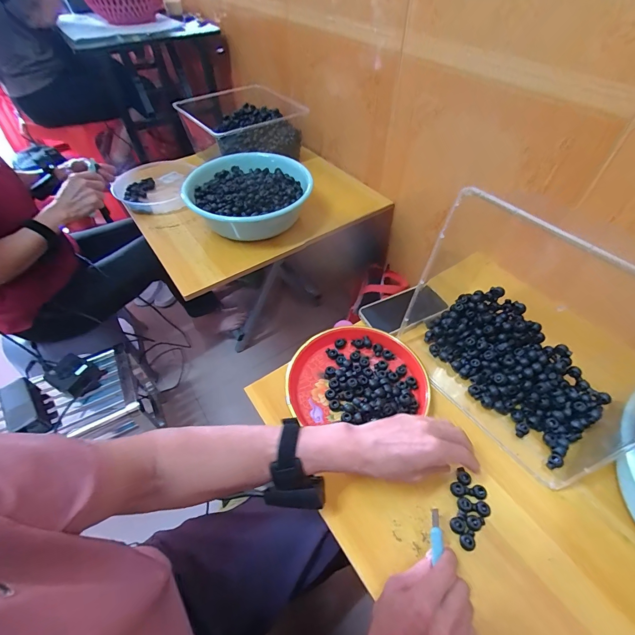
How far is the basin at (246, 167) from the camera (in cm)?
83.4
